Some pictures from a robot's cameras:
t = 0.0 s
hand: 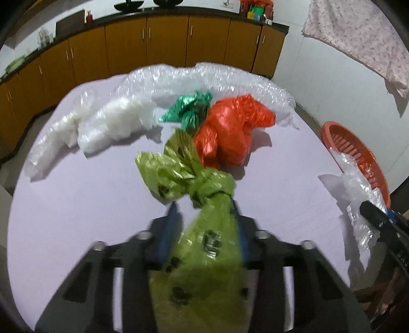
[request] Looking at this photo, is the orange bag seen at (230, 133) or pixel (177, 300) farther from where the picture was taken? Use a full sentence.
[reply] Checking the orange bag seen at (230, 133) against pixel (177, 300), the farther from the camera turns out to be the orange bag seen at (230, 133).
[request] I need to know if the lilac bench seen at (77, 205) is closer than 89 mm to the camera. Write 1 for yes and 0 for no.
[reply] 0
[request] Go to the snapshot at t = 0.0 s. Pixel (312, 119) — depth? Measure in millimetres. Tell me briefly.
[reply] The distance from the camera to pixel (312, 119) is 1295 mm.
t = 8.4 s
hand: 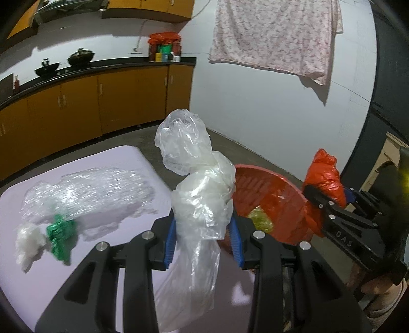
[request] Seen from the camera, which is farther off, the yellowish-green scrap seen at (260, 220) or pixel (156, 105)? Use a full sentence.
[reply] In this photo, of the yellowish-green scrap seen at (260, 220) and pixel (156, 105), the more distant one is pixel (156, 105).
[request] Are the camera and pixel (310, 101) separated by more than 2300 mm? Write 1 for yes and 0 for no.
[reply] 0
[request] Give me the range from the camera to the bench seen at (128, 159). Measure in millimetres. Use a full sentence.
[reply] The distance between the lens and the bench seen at (128, 159) is 376 mm.
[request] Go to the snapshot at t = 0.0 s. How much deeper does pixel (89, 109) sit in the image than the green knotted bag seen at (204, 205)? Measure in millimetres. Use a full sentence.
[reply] Pixel (89, 109) is more remote from the camera than the green knotted bag seen at (204, 205) by 59 mm.
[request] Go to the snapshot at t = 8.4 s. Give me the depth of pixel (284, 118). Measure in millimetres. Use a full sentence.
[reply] Relative to the camera, pixel (284, 118) sits at a depth of 1172 mm.
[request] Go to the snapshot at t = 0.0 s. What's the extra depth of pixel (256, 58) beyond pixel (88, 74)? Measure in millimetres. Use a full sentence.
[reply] The front-to-back separation from pixel (88, 74) back to pixel (256, 58) is 421 mm.
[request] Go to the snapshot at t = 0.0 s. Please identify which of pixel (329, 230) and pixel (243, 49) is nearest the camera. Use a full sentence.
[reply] Comparing pixel (329, 230) and pixel (243, 49), the smaller distance from the camera belongs to pixel (329, 230).
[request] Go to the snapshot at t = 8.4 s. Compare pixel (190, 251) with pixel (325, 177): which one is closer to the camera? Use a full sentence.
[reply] In the depth comparison of pixel (190, 251) and pixel (325, 177), the closer one is pixel (190, 251).
